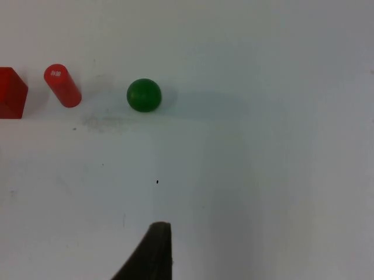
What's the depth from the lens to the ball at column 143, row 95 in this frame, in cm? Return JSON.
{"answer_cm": 44.4}
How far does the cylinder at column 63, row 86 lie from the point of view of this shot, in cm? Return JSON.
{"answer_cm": 43.6}
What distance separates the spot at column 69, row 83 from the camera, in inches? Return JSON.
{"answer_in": 17.3}
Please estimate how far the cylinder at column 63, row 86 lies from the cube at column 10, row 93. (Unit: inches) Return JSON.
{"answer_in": 2.6}
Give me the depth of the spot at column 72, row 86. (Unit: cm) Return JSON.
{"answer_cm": 45.1}
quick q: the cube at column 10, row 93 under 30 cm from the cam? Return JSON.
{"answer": false}
